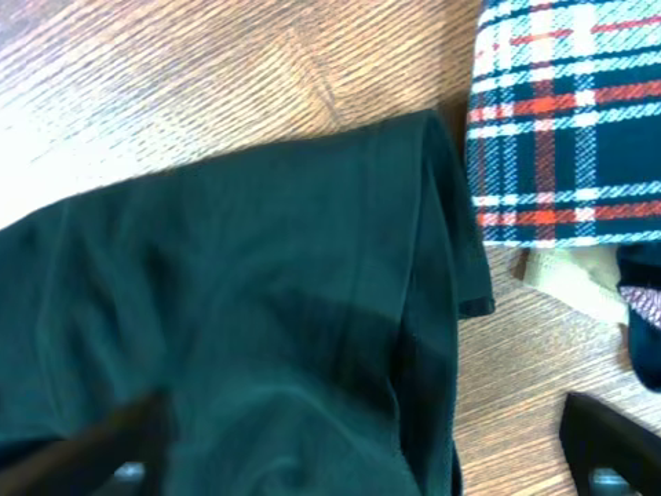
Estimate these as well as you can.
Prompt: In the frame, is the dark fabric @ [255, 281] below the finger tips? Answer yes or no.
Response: no

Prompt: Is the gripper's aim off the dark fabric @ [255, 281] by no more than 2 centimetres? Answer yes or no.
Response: no

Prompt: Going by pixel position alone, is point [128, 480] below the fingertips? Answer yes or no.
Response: yes

